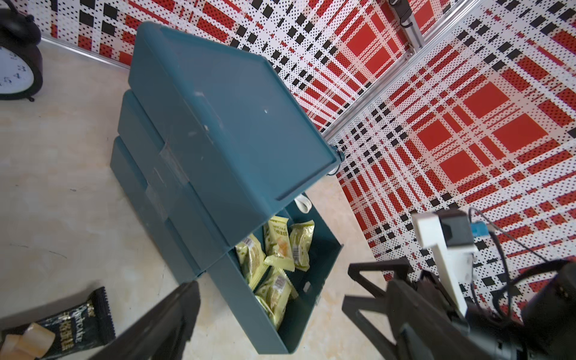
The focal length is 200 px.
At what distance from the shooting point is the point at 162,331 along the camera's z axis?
0.07 m

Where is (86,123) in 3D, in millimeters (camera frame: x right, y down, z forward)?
(-322, -81, 319)

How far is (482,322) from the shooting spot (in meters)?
0.19

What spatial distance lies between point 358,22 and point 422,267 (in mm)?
710

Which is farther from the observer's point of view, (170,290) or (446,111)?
(446,111)

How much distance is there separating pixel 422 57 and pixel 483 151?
13.65 inches

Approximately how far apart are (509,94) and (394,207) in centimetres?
41.4

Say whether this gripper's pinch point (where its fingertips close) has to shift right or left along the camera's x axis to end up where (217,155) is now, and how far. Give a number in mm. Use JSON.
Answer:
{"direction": "left", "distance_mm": 62}

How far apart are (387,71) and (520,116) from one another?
1.271ft

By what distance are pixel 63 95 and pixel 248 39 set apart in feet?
1.24

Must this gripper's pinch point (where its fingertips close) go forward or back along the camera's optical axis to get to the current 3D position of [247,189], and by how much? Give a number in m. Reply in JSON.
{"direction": "forward", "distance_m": 0.070}

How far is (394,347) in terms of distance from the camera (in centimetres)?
18.4

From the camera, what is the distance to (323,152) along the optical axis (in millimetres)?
291

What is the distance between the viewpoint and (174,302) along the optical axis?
8.2 centimetres

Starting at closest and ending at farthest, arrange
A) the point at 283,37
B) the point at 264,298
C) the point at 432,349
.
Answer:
the point at 432,349 < the point at 264,298 < the point at 283,37

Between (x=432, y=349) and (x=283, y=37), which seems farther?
(x=283, y=37)

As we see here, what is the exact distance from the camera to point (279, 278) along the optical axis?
0.28 m

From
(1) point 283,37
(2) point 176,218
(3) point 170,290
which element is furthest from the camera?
(1) point 283,37

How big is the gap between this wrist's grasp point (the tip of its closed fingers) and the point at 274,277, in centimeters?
20.4

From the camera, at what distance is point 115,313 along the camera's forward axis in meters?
0.23

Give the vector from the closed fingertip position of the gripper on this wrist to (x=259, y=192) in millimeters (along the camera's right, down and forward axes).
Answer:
(-26, -40, 71)

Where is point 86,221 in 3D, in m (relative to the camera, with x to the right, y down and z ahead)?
(-0.262, 0.052, 0.259)

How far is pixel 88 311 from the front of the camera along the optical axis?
0.21 meters

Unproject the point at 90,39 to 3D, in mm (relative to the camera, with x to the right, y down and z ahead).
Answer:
(-405, -262, 408)

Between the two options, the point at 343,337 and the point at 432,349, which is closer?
the point at 432,349

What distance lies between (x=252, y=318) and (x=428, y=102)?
2.513 ft

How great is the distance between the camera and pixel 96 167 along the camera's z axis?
0.972 feet
